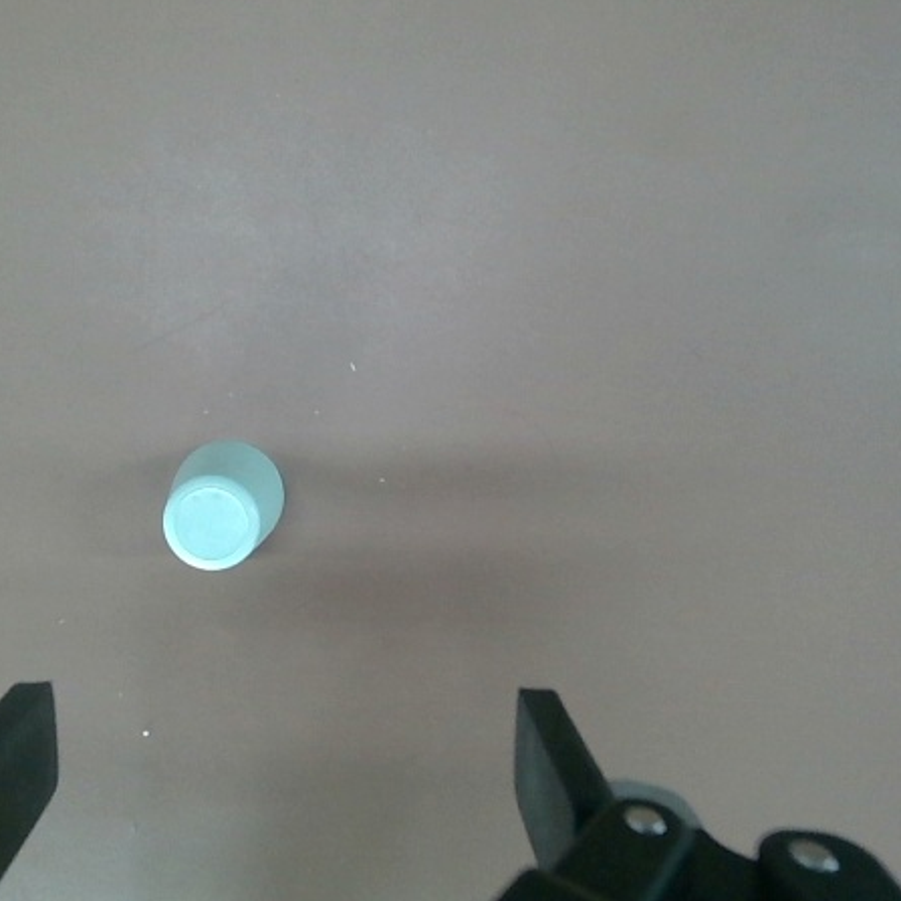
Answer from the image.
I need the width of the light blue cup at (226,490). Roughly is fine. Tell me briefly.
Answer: Just about 6 centimetres.
